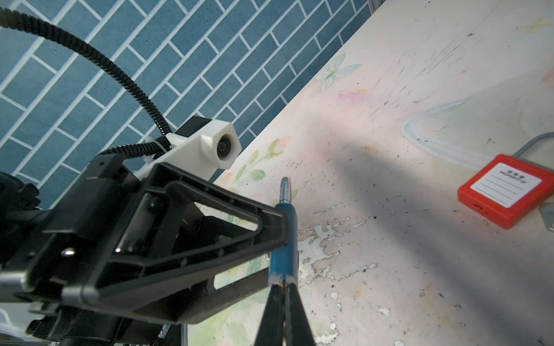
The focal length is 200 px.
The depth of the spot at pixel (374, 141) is 11 inches.
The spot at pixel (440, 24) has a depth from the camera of 13 inches.
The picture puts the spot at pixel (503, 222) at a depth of 6 inches.
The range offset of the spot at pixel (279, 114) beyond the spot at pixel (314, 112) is 3 inches.
